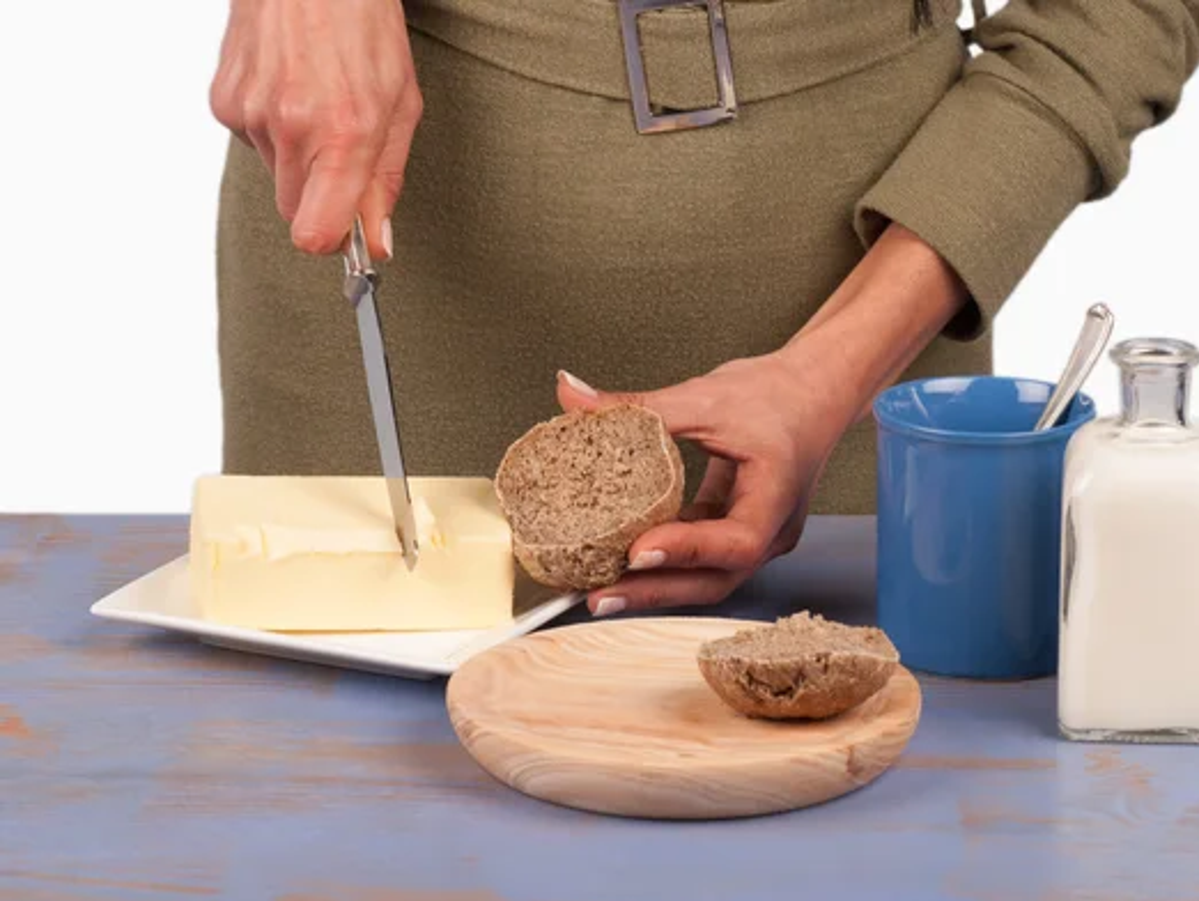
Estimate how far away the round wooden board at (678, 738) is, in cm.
131.9
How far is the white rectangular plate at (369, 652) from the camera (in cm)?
143.7
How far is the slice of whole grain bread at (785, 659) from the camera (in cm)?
132.4
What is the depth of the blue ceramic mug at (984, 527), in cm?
141.4
